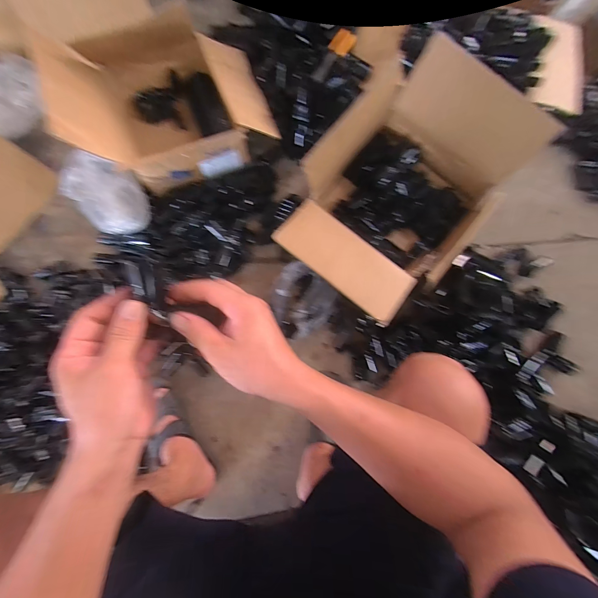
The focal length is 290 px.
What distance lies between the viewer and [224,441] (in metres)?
0.720

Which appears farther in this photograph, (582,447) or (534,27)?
(534,27)

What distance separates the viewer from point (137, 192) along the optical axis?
712mm

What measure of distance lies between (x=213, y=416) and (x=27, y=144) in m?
0.958

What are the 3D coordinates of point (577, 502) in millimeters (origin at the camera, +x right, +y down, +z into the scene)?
(616, 451, 646)

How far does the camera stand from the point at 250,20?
3.175 feet

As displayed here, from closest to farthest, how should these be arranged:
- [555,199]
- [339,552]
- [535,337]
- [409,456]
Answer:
[409,456], [339,552], [535,337], [555,199]

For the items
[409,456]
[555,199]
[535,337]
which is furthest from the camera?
[555,199]

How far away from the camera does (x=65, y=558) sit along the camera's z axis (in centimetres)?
23.5

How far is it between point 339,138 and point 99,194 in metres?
0.576

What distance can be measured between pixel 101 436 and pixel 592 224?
131.1 centimetres

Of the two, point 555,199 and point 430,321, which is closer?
point 430,321

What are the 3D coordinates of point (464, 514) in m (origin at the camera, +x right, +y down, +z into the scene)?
(0.149, 0.195, 0.263)

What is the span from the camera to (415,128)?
72.1 centimetres

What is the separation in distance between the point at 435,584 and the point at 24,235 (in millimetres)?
1134

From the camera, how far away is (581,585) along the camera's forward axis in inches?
8.13

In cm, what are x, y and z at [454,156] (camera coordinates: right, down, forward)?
(39.0, -35.7, 72.9)

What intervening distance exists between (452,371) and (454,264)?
1.464 feet

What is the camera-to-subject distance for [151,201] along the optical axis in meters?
0.755

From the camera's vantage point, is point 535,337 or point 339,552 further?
point 535,337

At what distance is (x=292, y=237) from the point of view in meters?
0.641

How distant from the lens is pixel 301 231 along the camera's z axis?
644 mm

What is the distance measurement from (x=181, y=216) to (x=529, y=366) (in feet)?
3.030
